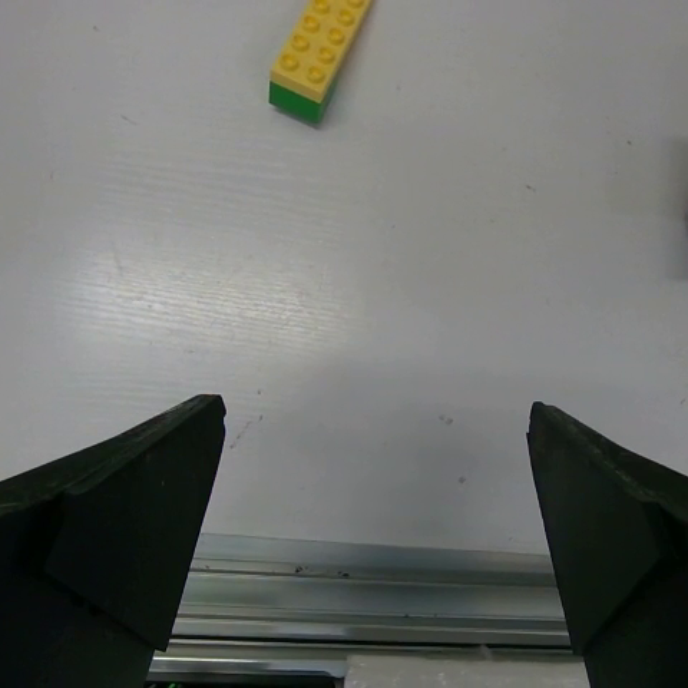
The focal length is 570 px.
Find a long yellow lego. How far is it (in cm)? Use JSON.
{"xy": [307, 65], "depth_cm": 31.8}
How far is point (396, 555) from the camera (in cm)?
36.0
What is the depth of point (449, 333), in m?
0.36
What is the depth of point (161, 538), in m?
0.11
